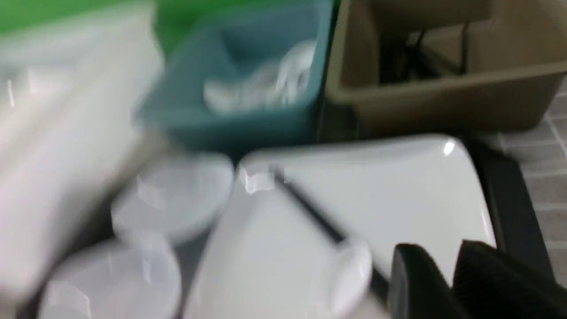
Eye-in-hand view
1. How far away does the spoon sit from the point where this was shot?
Its depth is about 31.2 centimetres.
2. Pixel column 507, row 51 and pixel column 368, row 25: distance?
16.4 centimetres or so.
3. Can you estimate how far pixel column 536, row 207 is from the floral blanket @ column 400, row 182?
I'd need a view that shows the floral blanket, and this one doesn't.
4. Where in the image can you see a plate?
column 390, row 195
